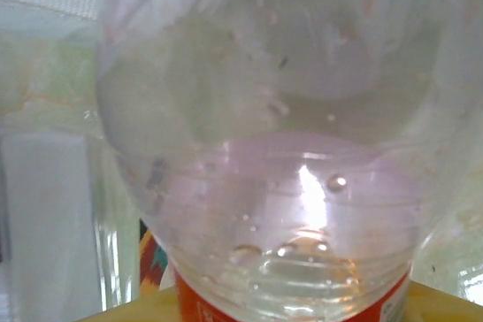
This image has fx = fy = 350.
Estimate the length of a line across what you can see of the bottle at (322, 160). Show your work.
Physical size ≈ 15.9 cm
Opposite edges: (118, 160), (471, 160)
Apparent size = 471 - 118 = 353 px
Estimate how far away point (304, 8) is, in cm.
13.3
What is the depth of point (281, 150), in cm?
14.1
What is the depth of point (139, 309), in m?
0.07
